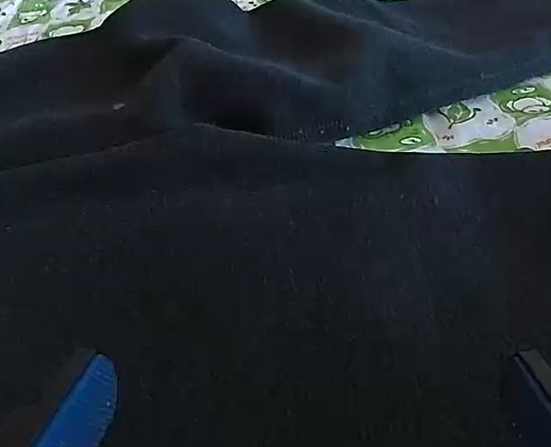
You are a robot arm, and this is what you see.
What distance is the spot at pixel [105, 60] from the camera at? Around 27.9 cm
What distance is the spot at pixel [230, 314] from the camera at? Around 17.9 cm
What distance is the spot at pixel [73, 42] from the camera at? Around 29.9 cm
What distance is the spot at pixel [485, 36] from the camera at? Around 29.8 cm
What distance is the spot at pixel [171, 96] from the camera at? Around 23.9 cm
What distance is the spot at pixel [335, 393] from the camera at? Around 15.7 cm
